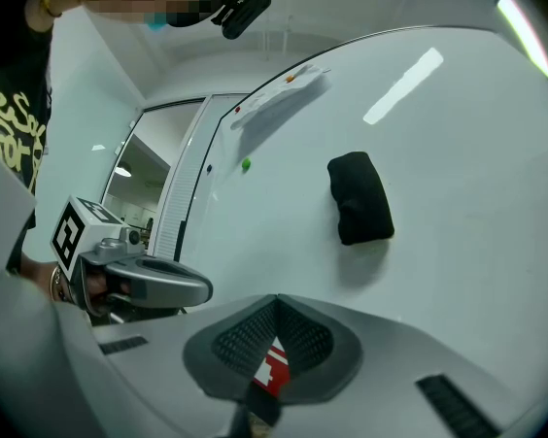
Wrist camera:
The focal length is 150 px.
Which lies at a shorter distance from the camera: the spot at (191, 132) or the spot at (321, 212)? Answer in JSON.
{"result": "spot at (321, 212)"}

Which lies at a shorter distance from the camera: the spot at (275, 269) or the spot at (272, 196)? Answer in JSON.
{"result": "spot at (275, 269)"}

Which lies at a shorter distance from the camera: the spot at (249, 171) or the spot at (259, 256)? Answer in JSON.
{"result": "spot at (259, 256)"}

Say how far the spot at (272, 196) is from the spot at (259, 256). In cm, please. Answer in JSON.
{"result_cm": 10.4}

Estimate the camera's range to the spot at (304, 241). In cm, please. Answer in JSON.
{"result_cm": 18.9}

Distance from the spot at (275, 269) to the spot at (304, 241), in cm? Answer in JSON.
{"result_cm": 6.0}

